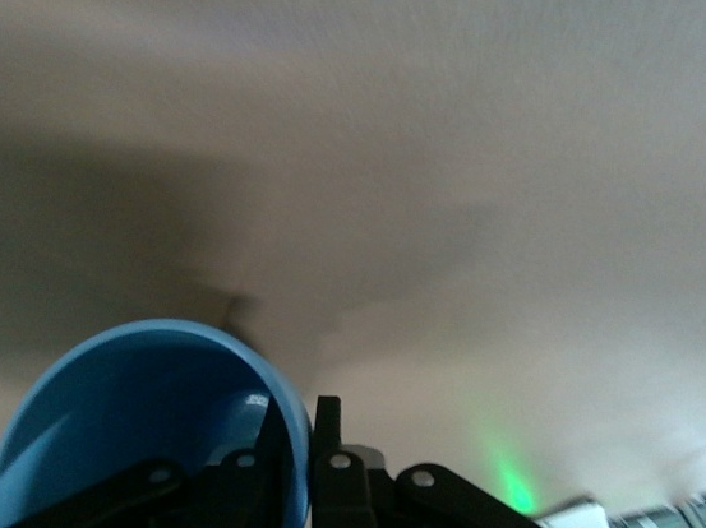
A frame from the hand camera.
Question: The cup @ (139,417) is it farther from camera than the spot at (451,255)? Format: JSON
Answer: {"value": false}

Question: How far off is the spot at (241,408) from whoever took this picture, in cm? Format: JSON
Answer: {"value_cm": 21.1}

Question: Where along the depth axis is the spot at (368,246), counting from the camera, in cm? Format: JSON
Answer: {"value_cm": 17.2}

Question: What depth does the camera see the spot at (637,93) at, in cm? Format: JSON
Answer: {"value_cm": 15.5}

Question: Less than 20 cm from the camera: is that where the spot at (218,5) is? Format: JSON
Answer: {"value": true}

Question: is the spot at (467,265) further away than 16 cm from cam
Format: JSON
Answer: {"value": true}

